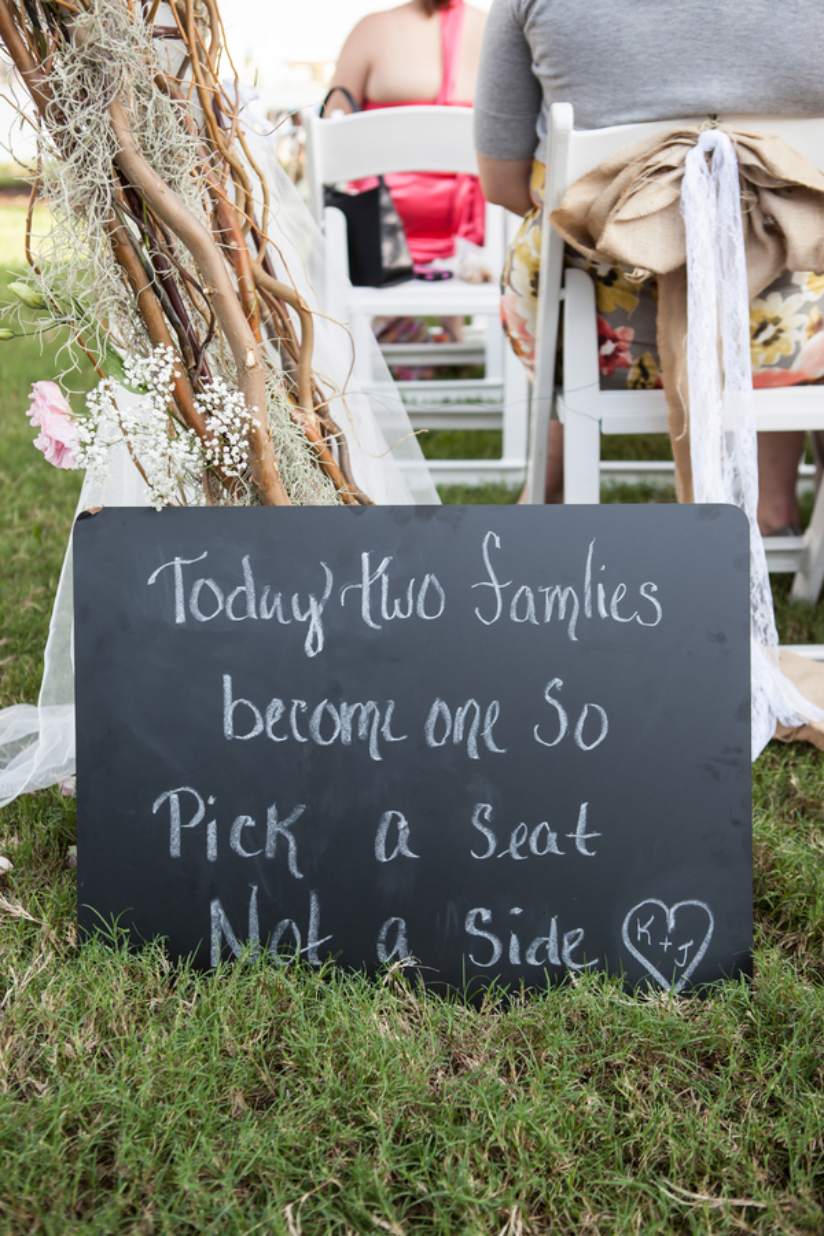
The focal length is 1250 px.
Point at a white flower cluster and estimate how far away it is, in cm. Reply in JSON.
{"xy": [164, 430], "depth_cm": 111.2}
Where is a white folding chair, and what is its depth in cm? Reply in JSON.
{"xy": [425, 298], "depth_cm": 263.2}
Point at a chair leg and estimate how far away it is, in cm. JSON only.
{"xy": [581, 393], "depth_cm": 159.3}
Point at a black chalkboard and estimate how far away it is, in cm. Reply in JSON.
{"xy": [420, 736], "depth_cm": 112.7}
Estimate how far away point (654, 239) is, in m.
1.378
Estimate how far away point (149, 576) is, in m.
1.123
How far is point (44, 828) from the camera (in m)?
1.308
